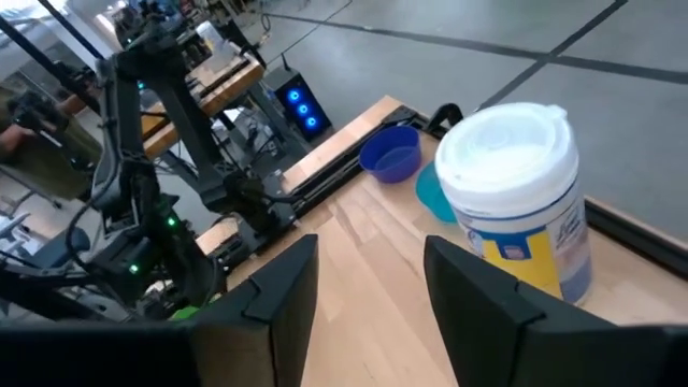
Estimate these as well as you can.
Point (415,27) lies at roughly 317cm from the camera.
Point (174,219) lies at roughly 50cm from the camera.
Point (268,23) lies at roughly 538cm from the camera.
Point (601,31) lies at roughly 191cm from the camera.
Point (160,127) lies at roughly 177cm from the camera.
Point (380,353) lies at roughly 43cm from the camera.
